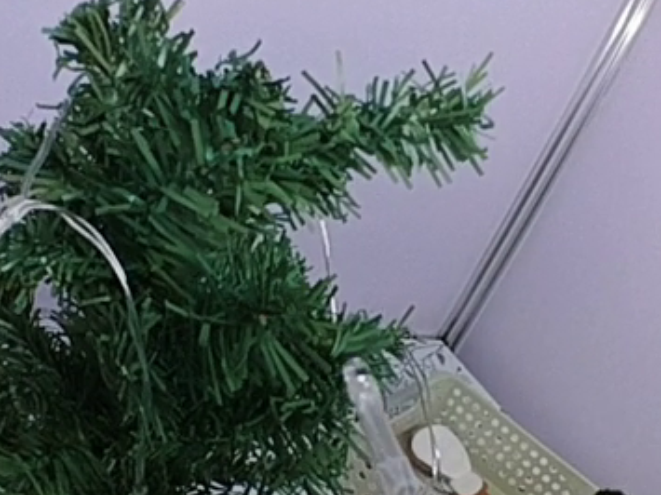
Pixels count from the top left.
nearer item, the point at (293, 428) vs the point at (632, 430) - The point at (293, 428).
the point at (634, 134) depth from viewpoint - 83.2 cm.
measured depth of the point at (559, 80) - 86.2 cm.
